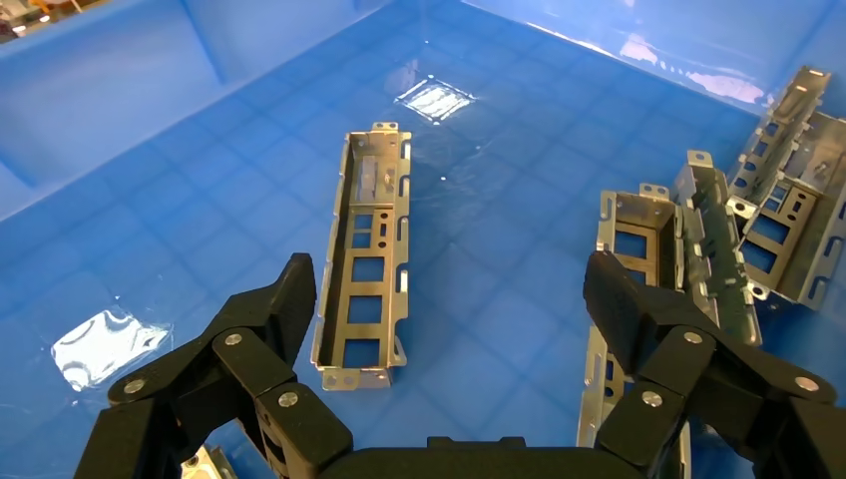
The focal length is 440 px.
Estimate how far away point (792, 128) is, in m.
0.214
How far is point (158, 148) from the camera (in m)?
0.262
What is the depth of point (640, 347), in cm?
12.1
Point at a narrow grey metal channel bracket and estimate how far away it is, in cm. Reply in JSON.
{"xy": [356, 348], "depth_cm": 18.5}
